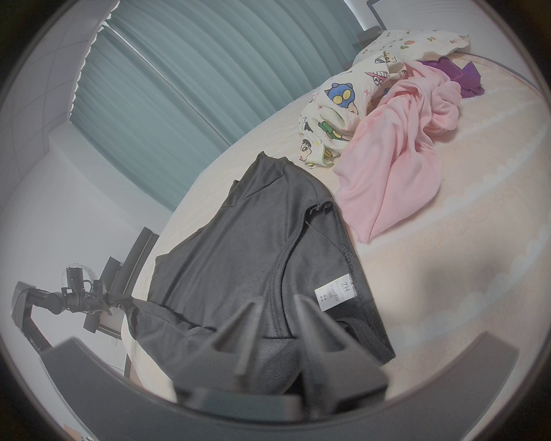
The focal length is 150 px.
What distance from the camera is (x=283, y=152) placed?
13.00 inches

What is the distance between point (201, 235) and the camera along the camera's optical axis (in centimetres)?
29.6

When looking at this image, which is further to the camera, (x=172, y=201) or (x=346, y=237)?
(x=172, y=201)

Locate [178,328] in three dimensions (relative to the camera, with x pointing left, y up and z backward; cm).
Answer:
(14.9, -16.4, -17.2)

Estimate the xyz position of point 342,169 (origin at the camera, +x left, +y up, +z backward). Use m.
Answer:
(-0.067, 0.051, -0.137)

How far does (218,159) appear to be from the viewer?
116.5 cm

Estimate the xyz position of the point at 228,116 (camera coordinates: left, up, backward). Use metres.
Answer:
(0.458, 1.032, -1.256)

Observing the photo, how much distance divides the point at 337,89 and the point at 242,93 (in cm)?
143.0

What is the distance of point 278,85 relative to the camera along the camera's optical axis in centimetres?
104.1

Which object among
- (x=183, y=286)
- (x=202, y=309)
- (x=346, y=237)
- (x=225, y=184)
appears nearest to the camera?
(x=346, y=237)

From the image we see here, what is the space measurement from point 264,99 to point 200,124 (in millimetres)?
712

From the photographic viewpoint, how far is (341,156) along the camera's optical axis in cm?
15.3

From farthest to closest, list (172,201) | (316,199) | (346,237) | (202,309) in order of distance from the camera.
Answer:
1. (172,201)
2. (202,309)
3. (316,199)
4. (346,237)

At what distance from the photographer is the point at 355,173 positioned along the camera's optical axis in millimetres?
117

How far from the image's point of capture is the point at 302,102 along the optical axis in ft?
2.092

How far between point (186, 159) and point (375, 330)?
2116 mm

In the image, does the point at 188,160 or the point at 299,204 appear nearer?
the point at 299,204

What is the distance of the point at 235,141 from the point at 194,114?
1.714 ft

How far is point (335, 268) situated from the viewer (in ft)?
0.382

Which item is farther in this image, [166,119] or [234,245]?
[166,119]

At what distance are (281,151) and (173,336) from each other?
42.7 cm

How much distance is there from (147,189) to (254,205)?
105.25 inches

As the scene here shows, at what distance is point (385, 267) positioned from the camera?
9.5 cm
